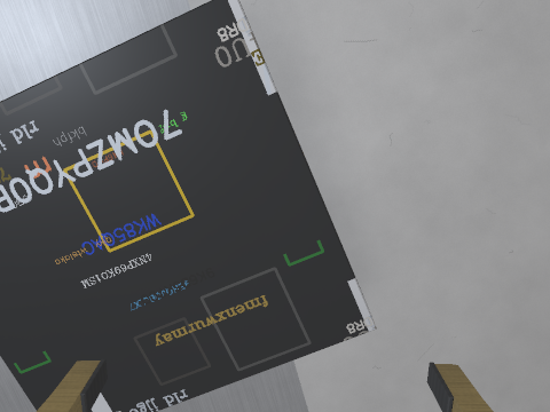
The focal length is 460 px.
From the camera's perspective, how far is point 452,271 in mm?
327

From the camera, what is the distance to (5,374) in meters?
0.35

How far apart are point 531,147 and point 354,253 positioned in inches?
5.33

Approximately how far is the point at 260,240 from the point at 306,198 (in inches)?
1.45

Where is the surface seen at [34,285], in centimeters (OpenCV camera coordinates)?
(-14.5, 4.8, 27.7)

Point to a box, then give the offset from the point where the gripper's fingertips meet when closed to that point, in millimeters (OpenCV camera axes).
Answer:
(140, 220), offset (-76, -40, 130)

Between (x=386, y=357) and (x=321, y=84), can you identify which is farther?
(x=386, y=357)

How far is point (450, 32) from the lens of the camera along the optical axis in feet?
0.94

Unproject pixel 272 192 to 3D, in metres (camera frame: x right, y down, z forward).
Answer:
(-0.002, -0.008, 0.261)

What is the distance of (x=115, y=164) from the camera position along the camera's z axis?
258 mm

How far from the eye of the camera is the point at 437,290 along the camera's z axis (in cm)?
33.0

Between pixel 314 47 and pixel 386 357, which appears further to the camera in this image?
pixel 386 357

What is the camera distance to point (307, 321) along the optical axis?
11.11 inches

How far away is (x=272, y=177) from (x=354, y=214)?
0.272ft

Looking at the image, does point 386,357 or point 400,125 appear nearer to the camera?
point 400,125

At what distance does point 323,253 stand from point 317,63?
12.0 cm

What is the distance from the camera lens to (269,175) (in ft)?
0.85

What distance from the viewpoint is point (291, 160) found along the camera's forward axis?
0.842 feet
